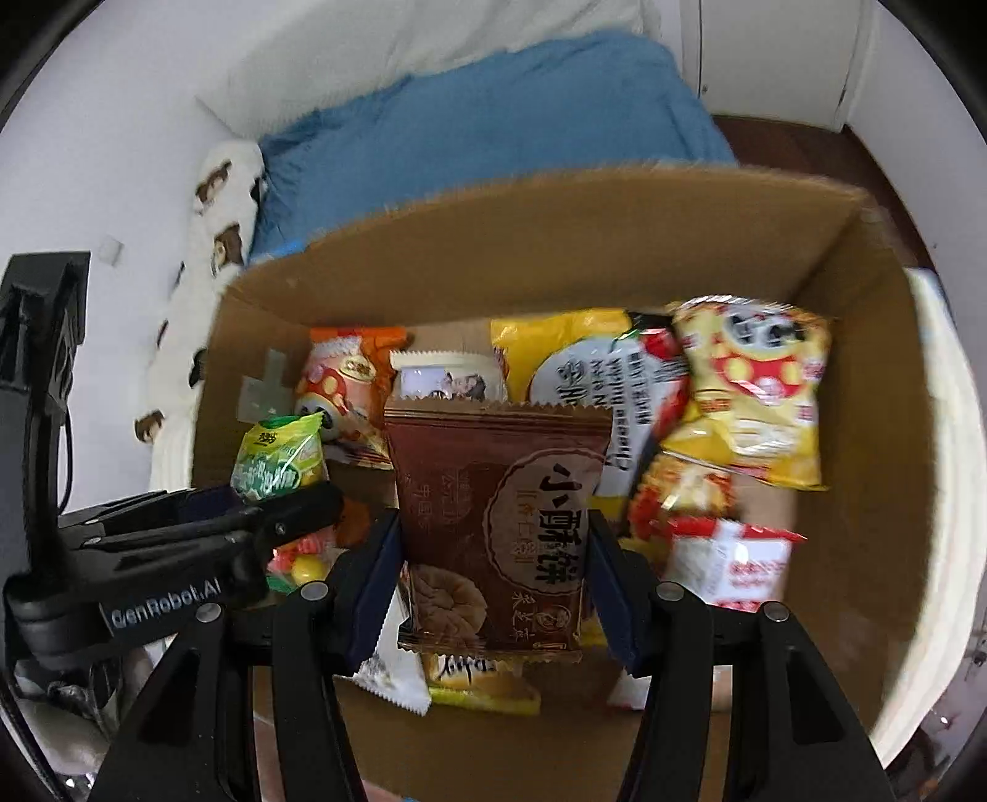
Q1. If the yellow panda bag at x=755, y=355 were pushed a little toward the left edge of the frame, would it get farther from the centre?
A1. No.

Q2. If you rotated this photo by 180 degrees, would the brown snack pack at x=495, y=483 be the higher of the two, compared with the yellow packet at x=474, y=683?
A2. No.

